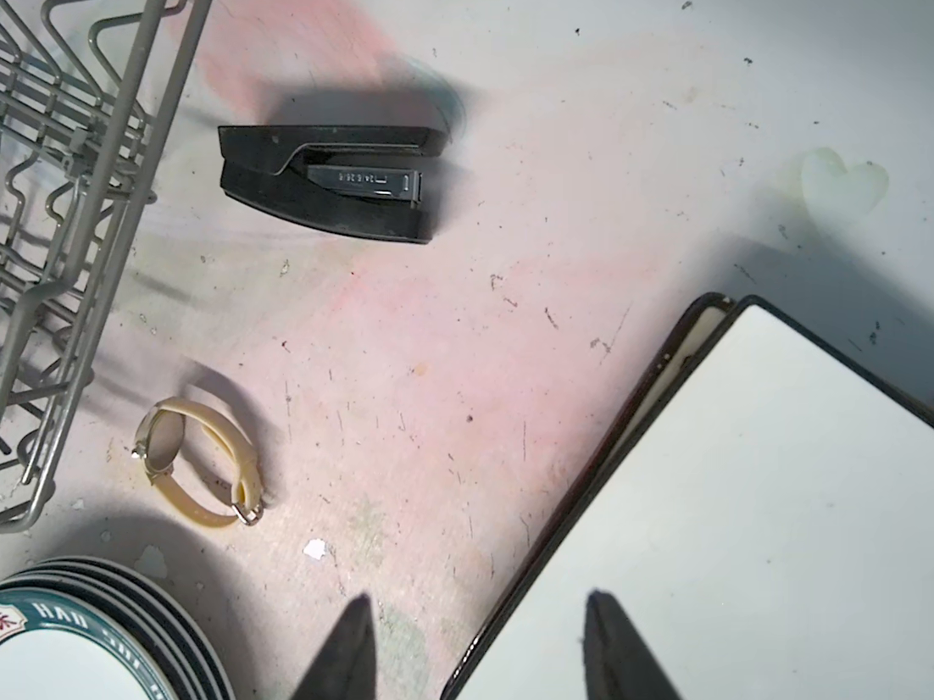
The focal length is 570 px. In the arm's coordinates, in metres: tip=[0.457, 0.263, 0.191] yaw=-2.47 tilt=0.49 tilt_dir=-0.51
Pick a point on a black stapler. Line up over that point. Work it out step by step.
Black stapler: pixel (333, 180)
Spot straight below the gripper: (543, 405)
Gap right in the picture ≈ -0.093 m
Gap up in the picture ≈ 0.095 m
Picture right, in the arm's axes = (cos(yaw), sin(yaw)) = (cos(-2.47), sin(-2.47)) = (-0.783, -0.622)
Picture up, in the arm's axes = (-sin(yaw), cos(yaw)) = (0.622, -0.783)
Move = gap right · picture right + gap up · picture up = -0.093 · (-0.783, -0.622) + 0.095 · (0.622, -0.783) = (0.132, -0.017) m
Target = tip + move = (0.457, 0.263) + (0.132, -0.017) = (0.589, 0.246) m
Length of the move = √(0.132² + (-0.017)²) = 0.133 m
Already lined up (within 0.02 m)? 0.133 ≥ 0.02, so no
